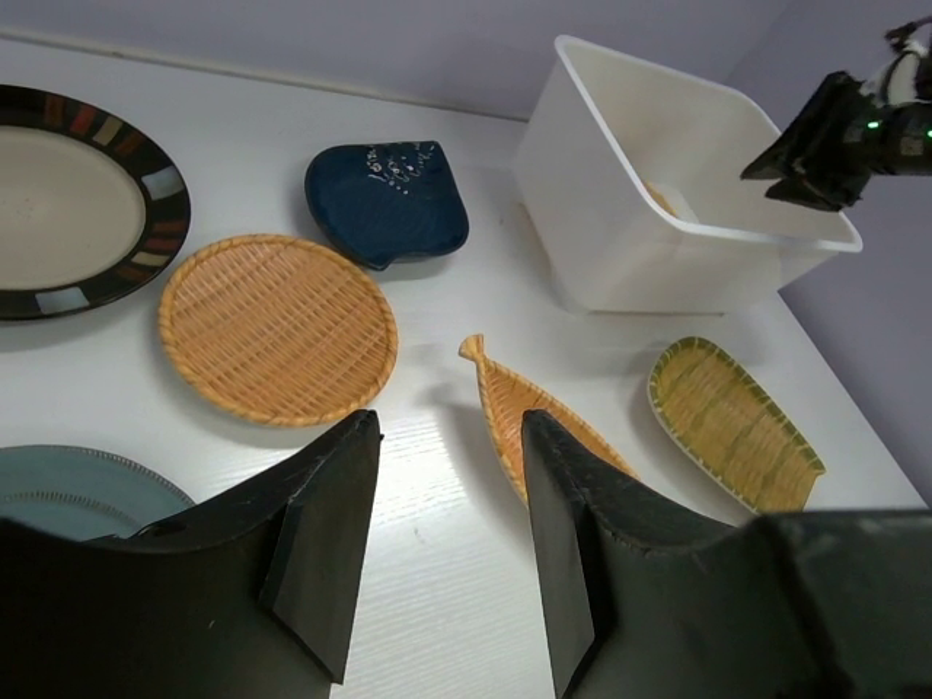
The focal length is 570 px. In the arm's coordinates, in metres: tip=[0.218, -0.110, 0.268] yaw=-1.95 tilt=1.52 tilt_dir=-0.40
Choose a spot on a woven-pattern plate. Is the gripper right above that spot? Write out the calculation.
Woven-pattern plate: pixel (273, 324)
Spot straight below the gripper: (287, 619)
Gap right in the image ≈ -0.048 m
Gap up in the image ≈ 0.208 m
Image right, in the arm's axes = (cos(yaw), sin(yaw)) = (cos(-1.95), sin(-1.95)) = (-0.370, -0.929)
Image up, in the arm's axes = (-sin(yaw), cos(yaw)) = (0.929, -0.370)
Move = gap right × image right + gap up × image up = -0.048 × (-0.370, -0.929) + 0.208 × (0.929, -0.370) = (0.211, -0.032) m
New position = tip + move = (0.218, -0.110) + (0.211, -0.032) = (0.429, -0.142) m
Distance to move = √(0.211² + (-0.032)²) = 0.213 m
Lined up (within 0.02 m)? 0.213 ≥ 0.02, so no
